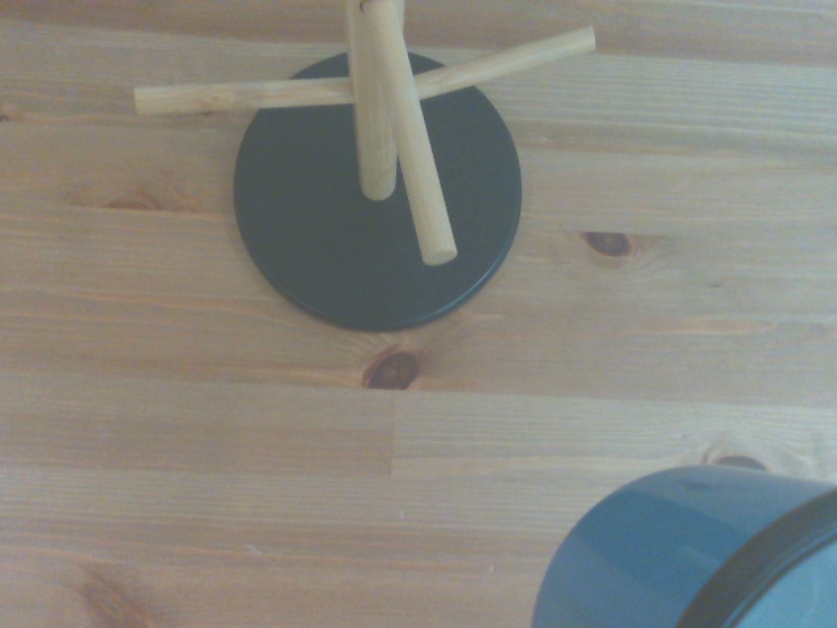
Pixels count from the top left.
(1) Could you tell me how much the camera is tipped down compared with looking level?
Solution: 80°
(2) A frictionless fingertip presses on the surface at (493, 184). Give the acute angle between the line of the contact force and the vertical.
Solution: 2°
